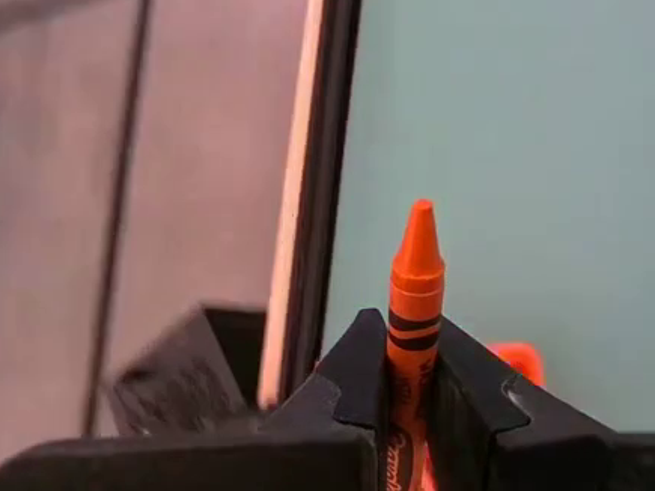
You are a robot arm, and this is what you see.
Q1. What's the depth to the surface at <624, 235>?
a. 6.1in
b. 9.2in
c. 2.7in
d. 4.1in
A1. b. 9.2in

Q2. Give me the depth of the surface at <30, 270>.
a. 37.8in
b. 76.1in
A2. b. 76.1in

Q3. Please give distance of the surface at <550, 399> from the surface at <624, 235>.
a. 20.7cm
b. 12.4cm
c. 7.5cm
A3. a. 20.7cm

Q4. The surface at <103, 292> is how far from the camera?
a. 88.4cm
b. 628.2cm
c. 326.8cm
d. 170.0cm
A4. d. 170.0cm

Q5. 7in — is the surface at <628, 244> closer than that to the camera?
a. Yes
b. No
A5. b. No

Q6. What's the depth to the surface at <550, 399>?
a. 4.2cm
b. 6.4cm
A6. b. 6.4cm

